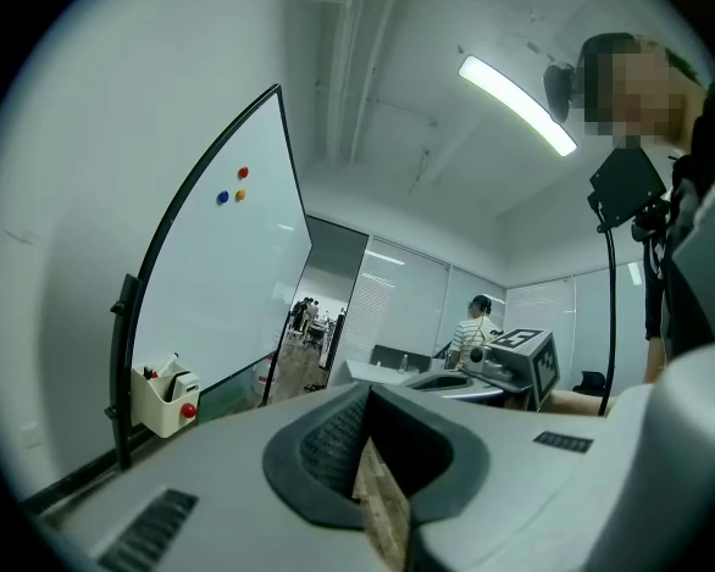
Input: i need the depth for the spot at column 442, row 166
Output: Roughly 206.3 cm from the viewpoint.
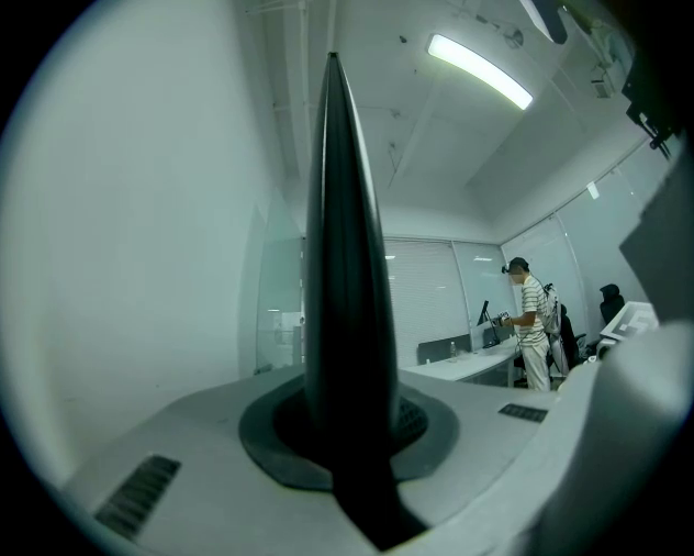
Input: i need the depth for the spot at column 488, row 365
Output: Roughly 115.3 cm from the viewpoint.
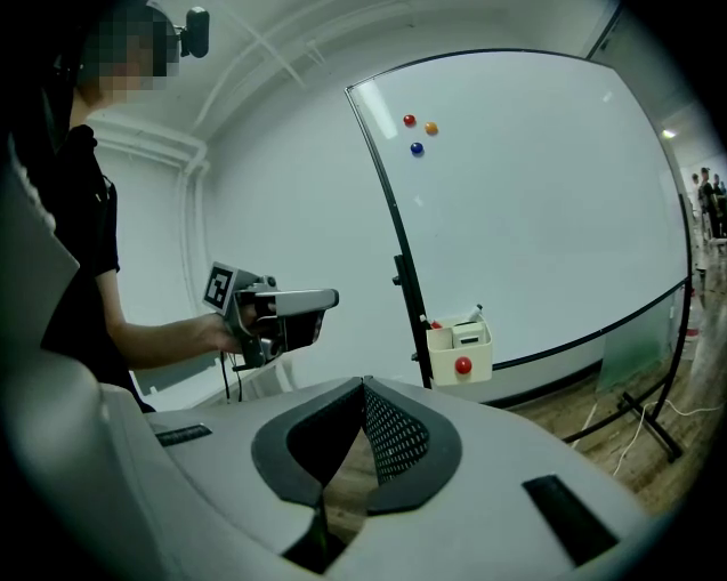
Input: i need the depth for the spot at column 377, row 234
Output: Roughly 103.4 cm from the viewpoint.
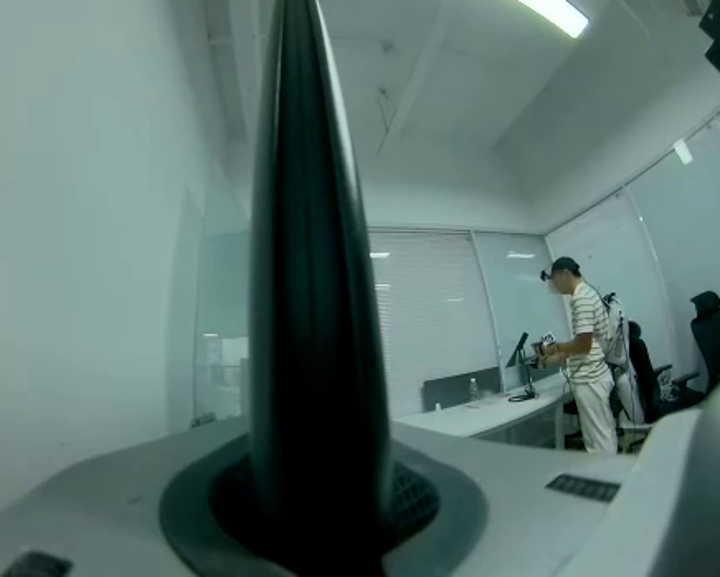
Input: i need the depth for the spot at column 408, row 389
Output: Roughly 189.2 cm from the viewpoint.
